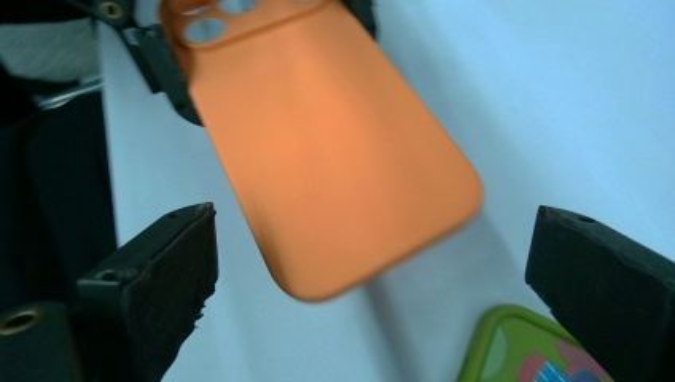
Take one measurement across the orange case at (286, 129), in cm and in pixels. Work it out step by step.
Actual size ≈ 7.9 cm
Endpoints: (221, 162), (399, 73)
Size in pixels = √((399 − 221)² + (162 − 73)²) = 199 px
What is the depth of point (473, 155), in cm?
21.0
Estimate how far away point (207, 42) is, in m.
0.150
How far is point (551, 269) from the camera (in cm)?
8.4
